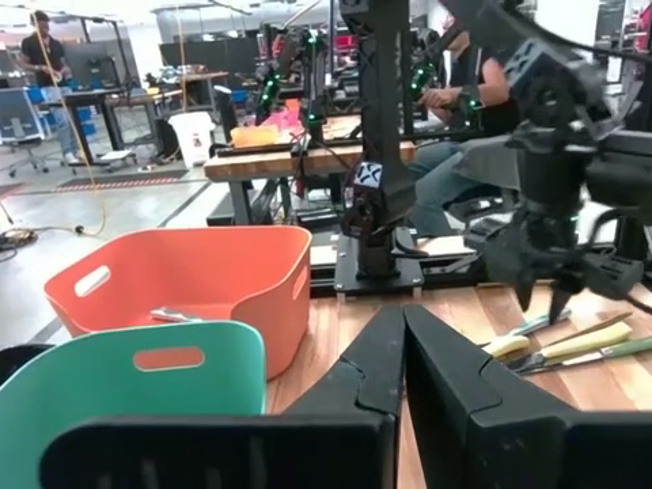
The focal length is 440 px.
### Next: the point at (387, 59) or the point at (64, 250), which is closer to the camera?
the point at (387, 59)

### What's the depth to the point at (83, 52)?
4.88 metres

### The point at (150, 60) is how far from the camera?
5.04 metres

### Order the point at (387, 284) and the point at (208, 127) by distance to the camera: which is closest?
the point at (387, 284)

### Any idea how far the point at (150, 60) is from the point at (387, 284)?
5.30 metres

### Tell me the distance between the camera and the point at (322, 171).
1.64 metres

